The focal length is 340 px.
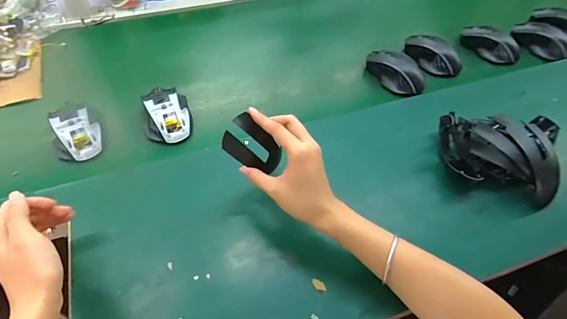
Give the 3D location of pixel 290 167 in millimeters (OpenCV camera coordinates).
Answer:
(7, 8, 365)

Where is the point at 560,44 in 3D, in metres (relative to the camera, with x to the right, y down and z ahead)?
(0.551, -0.230, 0.693)

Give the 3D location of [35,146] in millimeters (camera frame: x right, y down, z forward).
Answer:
(-389, -21, 517)

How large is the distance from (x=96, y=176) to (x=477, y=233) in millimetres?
560

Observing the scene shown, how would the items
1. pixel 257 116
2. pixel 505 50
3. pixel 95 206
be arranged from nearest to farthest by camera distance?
pixel 257 116
pixel 95 206
pixel 505 50

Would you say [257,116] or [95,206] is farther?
[95,206]

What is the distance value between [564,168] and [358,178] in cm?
31.1

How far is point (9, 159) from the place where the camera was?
493 millimetres

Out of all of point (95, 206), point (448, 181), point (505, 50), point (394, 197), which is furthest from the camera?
point (505, 50)

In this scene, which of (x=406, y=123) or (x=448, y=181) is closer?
(x=448, y=181)

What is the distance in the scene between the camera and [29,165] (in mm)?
487

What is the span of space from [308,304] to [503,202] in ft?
1.028

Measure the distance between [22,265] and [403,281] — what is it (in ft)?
1.209

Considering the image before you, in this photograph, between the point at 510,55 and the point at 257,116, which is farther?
the point at 510,55

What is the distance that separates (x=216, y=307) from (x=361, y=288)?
171 millimetres

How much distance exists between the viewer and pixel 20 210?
30.6 centimetres

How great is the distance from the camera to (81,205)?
445mm

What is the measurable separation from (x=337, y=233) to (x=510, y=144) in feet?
0.954

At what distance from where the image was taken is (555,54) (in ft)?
2.338

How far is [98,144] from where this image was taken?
19.56 inches

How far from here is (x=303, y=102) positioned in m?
0.752

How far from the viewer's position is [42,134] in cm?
54.0

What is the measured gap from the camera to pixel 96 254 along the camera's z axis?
40.7cm
